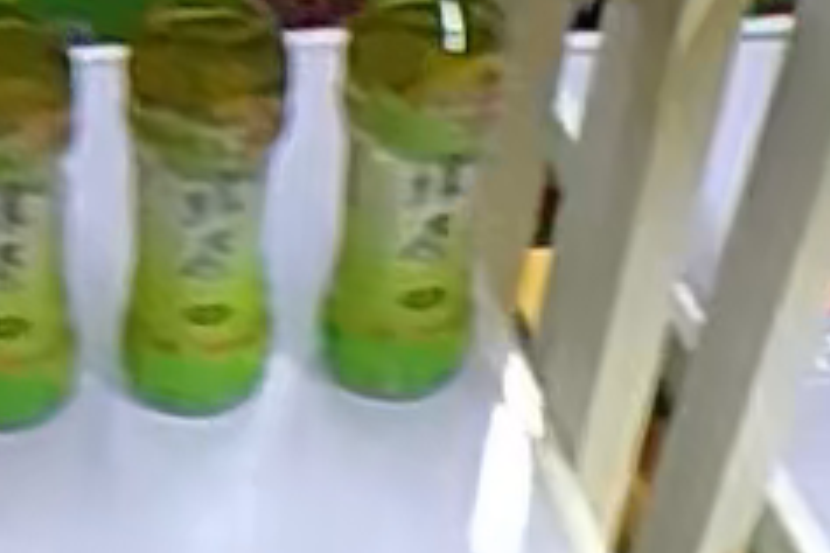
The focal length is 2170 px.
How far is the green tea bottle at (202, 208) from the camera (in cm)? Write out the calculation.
Edge pixels: (210, 7), (189, 416)
Actual size ≈ 17.3 cm
Size in the image = sqrt((210 - 189)^2 + (416 - 7)^2) = 410 px
Distance from the camera = focal length * actual size / size in the image = 2170 * 17.3 / 410 = 91.6 cm
